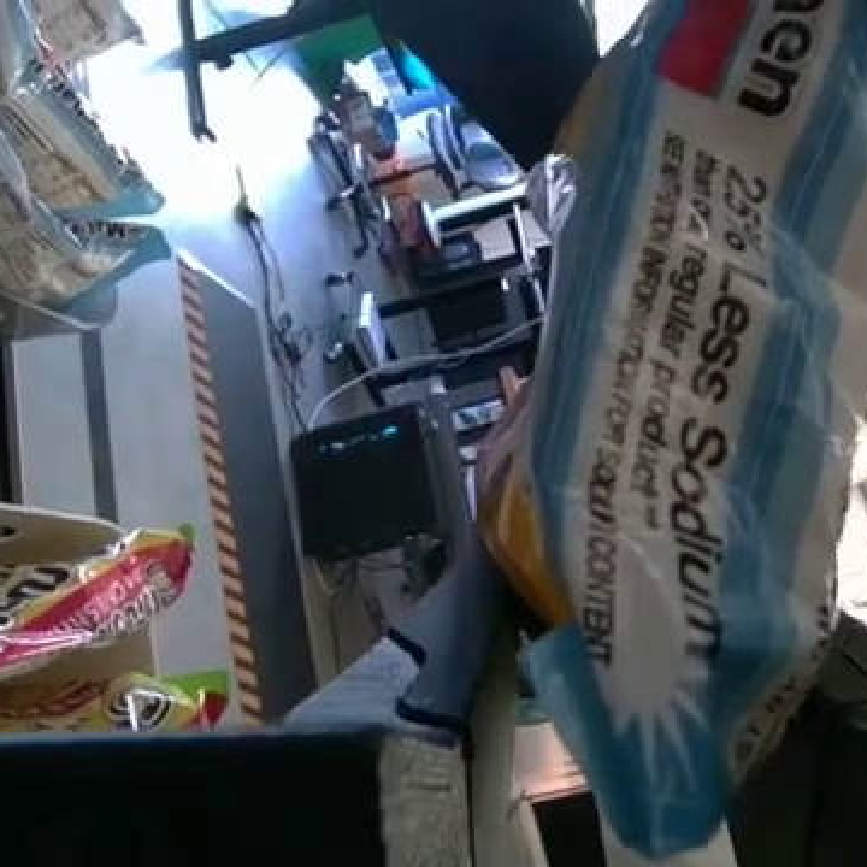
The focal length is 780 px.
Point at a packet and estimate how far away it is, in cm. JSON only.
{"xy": [663, 494], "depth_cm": 6.5}
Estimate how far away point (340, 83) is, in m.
4.409
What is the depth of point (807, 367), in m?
0.065
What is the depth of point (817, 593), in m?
0.065
